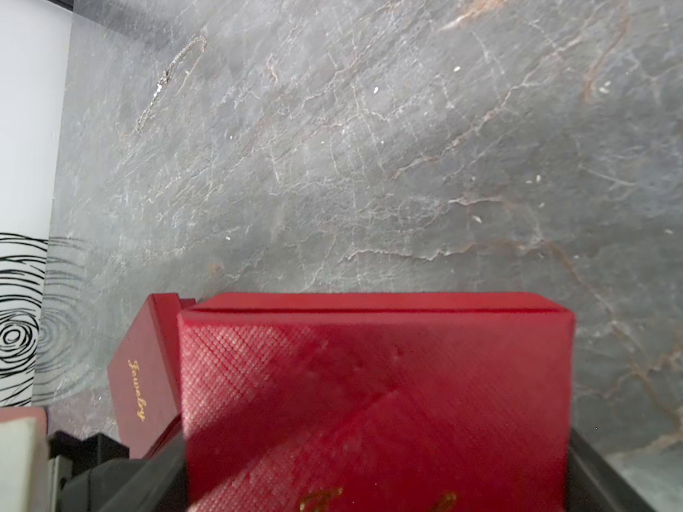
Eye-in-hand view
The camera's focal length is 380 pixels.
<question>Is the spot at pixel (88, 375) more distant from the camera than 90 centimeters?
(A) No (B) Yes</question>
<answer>(A)</answer>
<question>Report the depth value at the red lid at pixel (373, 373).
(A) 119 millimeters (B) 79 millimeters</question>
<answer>(B)</answer>
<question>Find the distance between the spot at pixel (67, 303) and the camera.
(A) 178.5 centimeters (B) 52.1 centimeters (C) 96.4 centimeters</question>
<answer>(B)</answer>
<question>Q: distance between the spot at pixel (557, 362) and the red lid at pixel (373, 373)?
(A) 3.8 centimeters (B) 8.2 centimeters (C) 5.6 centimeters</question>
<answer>(A)</answer>
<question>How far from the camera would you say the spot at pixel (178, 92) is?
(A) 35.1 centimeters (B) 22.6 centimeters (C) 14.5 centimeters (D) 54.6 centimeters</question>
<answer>(A)</answer>
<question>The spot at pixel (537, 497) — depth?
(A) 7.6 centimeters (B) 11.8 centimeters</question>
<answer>(A)</answer>
